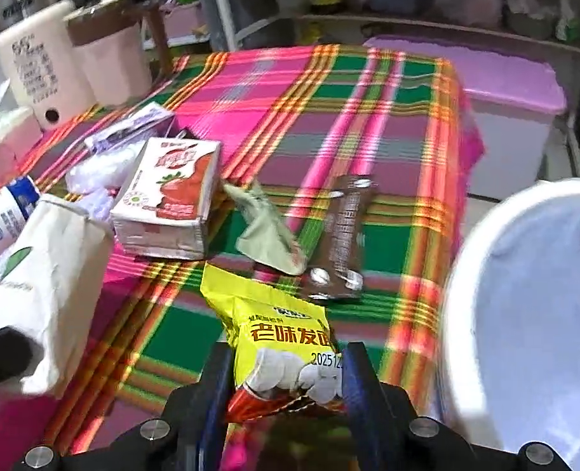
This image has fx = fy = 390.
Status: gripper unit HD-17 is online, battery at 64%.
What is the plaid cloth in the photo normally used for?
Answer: It is normally used to cover and protect the surface of a table.
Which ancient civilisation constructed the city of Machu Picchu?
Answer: The Inca civilisation
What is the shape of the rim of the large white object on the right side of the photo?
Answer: Round and curved
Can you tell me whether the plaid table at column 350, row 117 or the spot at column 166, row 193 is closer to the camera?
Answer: The spot at column 166, row 193
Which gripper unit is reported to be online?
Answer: HD-17
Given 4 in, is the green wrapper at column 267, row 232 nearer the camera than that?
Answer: No
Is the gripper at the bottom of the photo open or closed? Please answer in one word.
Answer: Open
